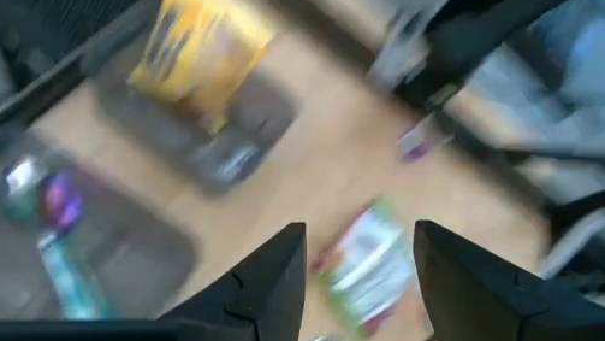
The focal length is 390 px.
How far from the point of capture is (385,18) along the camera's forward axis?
2.406 ft

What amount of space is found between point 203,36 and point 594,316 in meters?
0.42

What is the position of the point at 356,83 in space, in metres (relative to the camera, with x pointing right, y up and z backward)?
(0.090, 0.142, -0.635)

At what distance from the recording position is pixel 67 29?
0.74 meters

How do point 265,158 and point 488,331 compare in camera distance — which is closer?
point 488,331

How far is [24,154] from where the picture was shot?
1.300 feet

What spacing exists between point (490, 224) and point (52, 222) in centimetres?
61.9

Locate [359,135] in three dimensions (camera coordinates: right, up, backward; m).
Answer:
(0.087, 0.054, -0.595)

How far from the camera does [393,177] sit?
59.3cm

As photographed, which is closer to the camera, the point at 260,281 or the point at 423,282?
the point at 260,281

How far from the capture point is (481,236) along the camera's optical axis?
0.63 meters

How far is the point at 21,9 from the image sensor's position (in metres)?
0.72

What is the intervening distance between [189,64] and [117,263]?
21.8cm

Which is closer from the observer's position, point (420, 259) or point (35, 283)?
point (420, 259)

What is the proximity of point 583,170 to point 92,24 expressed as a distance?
2.994ft

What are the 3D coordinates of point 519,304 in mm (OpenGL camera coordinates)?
(34, -21, -60)

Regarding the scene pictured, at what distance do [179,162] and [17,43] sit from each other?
54.1cm

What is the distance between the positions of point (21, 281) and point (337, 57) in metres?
0.51

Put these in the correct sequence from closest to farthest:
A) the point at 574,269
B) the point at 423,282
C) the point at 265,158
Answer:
the point at 423,282, the point at 265,158, the point at 574,269

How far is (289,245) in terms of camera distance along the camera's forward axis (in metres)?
0.09

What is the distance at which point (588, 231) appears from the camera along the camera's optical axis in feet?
2.09

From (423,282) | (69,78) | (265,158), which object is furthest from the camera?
(265,158)

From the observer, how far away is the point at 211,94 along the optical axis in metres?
0.45
